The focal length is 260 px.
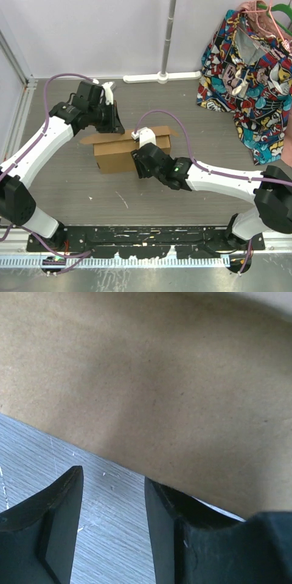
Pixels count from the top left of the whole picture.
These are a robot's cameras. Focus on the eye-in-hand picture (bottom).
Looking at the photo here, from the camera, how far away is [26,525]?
0.064 meters

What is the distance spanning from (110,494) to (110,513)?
1.8cm

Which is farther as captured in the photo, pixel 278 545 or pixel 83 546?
pixel 83 546

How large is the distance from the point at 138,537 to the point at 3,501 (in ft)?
0.436

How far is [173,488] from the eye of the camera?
0.347ft

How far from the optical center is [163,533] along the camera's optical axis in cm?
8.8

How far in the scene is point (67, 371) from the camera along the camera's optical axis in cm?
10.5

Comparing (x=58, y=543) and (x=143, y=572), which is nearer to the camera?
(x=58, y=543)

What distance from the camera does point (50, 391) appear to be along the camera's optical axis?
10.4 centimetres

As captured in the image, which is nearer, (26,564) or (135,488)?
(26,564)

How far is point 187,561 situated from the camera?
0.063 metres

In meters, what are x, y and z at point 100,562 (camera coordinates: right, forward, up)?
(-0.043, 0.242, -0.118)

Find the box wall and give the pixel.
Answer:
(167, 383)

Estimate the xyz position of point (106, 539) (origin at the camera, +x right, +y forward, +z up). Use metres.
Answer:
(-0.037, 0.243, -0.096)

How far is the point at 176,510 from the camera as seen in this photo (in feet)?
0.280

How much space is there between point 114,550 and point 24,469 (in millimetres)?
115

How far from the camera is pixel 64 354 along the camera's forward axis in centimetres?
10.5

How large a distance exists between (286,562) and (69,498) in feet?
0.273
